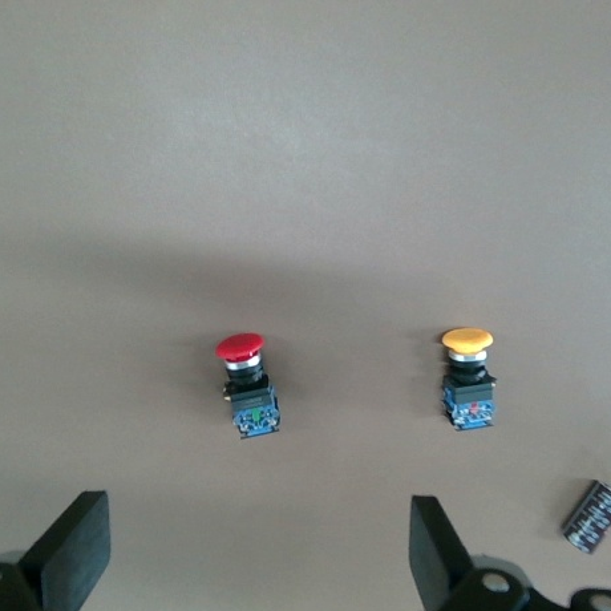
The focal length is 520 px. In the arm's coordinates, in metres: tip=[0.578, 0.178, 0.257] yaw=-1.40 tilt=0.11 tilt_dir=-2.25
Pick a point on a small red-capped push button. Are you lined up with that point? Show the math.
Small red-capped push button: at (237, 348)
Spot straight below the gripper: (257, 331)
Error right in the picture ≈ -0.016 m
Error up in the picture ≈ -0.009 m
Picture right, in the arm's axes = (cos(yaw), sin(yaw)) = (cos(-1.40), sin(-1.40)) = (0.170, -0.985)
Picture up, in the arm's axes = (-sin(yaw), cos(yaw)) = (0.985, 0.170)
Move = error right × picture right + error up × picture up = -0.016 × (0.170, -0.985) + (-0.009) × (0.985, 0.170) = (-0.012, 0.014) m
New position = tip + move = (0.578, 0.178) + (-0.012, 0.014) = (0.566, 0.192) m
Distance to move = √((-0.012)² + 0.014²) = 0.018 m
Lined up (within 0.02 m)? 0.018 < 0.02, so yes
